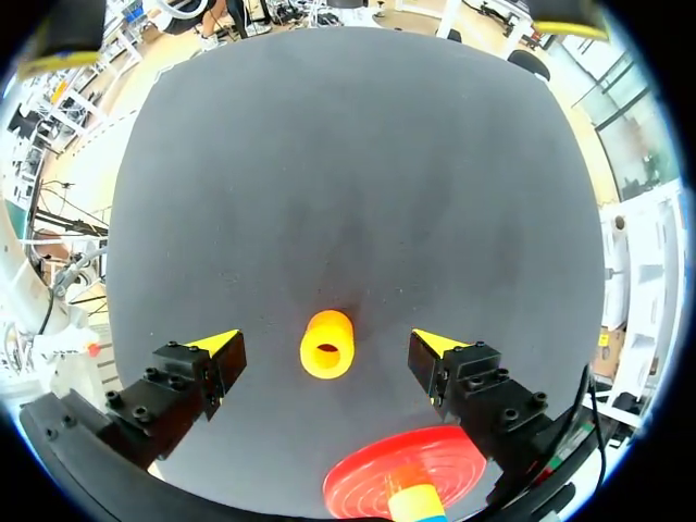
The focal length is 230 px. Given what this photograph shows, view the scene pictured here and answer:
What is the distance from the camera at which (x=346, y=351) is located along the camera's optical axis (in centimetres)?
10.6

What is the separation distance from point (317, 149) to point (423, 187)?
9.0 cm

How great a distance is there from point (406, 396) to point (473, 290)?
3.91 inches

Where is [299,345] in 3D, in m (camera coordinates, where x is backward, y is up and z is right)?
(-0.157, -0.067, -0.025)

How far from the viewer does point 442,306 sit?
0.515ft

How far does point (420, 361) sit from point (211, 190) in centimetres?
19.3

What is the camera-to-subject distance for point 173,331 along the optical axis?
16.0 cm

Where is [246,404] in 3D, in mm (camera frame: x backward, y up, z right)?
(-152, -126, -74)

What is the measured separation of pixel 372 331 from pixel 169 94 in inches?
14.46

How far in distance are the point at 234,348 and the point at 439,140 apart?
214mm

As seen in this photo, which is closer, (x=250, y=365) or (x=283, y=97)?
(x=250, y=365)

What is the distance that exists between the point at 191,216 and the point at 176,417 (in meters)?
0.17

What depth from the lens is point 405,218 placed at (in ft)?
0.54

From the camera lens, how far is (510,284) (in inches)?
6.14

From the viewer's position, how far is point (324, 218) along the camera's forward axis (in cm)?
16.6

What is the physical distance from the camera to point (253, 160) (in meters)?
0.17

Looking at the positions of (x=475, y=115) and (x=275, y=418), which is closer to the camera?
(x=275, y=418)

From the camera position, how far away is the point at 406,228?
0.16 metres

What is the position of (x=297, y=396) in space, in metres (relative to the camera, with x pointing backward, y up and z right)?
(-0.153, -0.111, -0.029)

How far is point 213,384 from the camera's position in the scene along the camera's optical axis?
2.66 inches
